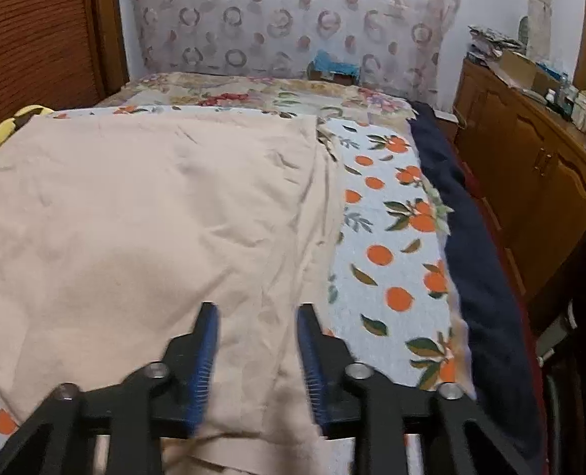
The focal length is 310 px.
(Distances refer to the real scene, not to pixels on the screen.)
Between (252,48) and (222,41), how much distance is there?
22.6 centimetres

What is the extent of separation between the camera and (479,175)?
1.53 m

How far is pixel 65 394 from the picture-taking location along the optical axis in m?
0.06

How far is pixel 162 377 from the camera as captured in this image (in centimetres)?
6.9

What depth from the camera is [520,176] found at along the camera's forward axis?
1.14m

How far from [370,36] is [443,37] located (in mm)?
518

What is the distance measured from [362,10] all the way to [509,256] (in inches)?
65.53

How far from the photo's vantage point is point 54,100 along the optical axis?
89.7 centimetres

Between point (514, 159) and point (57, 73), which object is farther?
point (514, 159)

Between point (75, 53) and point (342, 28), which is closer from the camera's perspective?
point (75, 53)

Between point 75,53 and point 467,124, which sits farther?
point 467,124

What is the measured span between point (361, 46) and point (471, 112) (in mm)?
831

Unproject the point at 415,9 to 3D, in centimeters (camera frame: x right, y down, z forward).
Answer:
(84.7, -145.4, 151.0)

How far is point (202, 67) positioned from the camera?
6.418 feet

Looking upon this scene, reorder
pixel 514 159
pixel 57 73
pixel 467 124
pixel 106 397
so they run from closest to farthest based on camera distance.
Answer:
pixel 106 397 → pixel 57 73 → pixel 514 159 → pixel 467 124

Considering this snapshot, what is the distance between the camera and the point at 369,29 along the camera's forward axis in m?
1.67

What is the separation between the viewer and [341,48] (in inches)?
70.38

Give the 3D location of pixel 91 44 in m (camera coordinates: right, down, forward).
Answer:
(-0.887, -0.891, 0.995)

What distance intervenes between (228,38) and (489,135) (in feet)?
5.81

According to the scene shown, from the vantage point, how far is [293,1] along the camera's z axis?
159.7 cm

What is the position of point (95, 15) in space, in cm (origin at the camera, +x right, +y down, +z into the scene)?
(-85.4, -101.7, 92.9)

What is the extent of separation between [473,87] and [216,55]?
176.2cm

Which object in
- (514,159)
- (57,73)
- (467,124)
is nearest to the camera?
(57,73)
